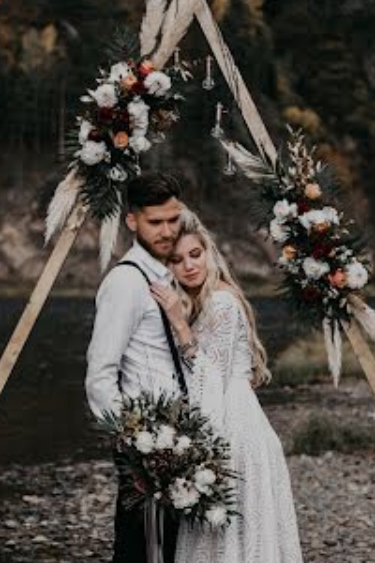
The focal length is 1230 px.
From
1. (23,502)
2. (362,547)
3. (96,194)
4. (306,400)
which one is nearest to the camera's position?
(96,194)

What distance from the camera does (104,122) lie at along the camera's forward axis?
8.20 m

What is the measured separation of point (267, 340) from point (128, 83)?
114 ft

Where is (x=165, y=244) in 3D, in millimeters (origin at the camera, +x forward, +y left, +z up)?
(7031, 123, 209)

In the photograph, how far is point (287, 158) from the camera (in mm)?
8647

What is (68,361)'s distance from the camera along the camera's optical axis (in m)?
35.8

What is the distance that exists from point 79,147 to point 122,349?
1964mm

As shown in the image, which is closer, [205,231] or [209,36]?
[205,231]

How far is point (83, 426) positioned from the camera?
22.2 m

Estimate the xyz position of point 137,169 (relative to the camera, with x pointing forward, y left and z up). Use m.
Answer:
(8.29, 0.33, 0.75)

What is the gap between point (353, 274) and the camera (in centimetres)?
841

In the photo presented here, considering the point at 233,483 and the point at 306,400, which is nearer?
the point at 233,483

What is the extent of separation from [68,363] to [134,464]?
1125 inches

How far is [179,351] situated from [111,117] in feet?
6.15

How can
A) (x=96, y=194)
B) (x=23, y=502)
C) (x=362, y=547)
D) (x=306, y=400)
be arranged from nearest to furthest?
(x=96, y=194)
(x=362, y=547)
(x=23, y=502)
(x=306, y=400)

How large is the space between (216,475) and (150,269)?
1207mm

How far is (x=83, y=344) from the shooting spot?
140 ft

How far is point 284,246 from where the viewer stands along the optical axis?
855 cm

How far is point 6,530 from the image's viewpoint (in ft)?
44.6

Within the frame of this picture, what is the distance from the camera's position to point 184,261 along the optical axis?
7.08m

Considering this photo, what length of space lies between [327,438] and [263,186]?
11.0m

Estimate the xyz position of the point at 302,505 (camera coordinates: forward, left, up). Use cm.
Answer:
(1442, -134, -260)

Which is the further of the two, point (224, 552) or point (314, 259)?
point (314, 259)
